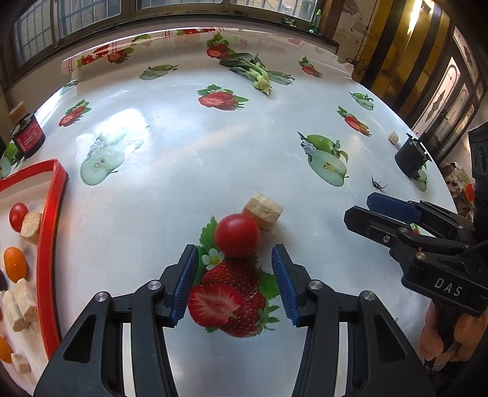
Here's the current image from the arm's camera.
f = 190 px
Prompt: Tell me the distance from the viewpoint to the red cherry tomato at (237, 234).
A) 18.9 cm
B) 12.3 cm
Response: B

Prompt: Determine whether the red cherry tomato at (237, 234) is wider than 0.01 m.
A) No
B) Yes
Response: B

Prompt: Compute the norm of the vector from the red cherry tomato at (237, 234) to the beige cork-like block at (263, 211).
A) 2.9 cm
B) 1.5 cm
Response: A

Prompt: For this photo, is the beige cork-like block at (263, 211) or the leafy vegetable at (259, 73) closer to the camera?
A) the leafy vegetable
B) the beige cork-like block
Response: B

